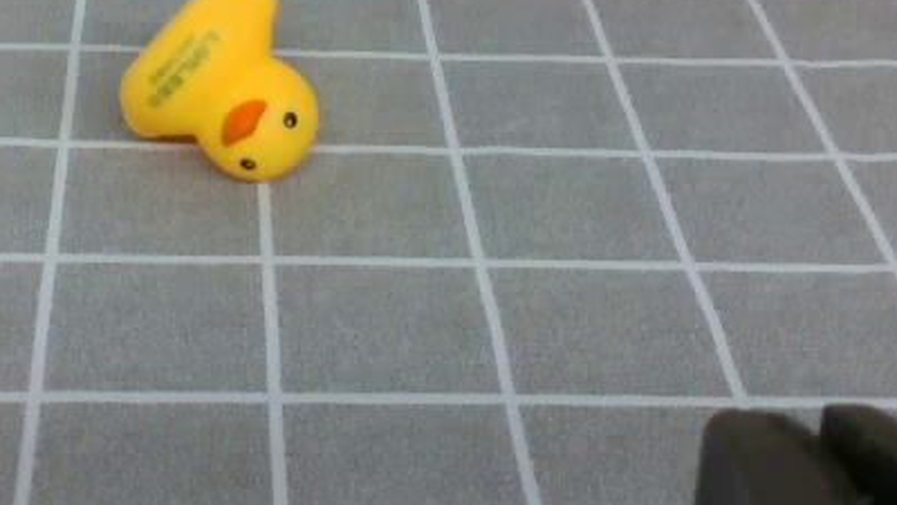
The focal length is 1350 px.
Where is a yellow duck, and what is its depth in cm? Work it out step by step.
Position in the image: (209, 81)
Edge pixels: (167, 23), (301, 158)
Size in the image = √((301 - 167)² + (158 - 23)²) = 190 px
Actual size ≈ 4.5 cm
Depth = focal length × actual size / size in the image = 1350 × 4.5 / 190 = 32.0 cm
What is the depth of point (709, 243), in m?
0.326
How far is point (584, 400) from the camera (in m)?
0.286
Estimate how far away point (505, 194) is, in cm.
33.4
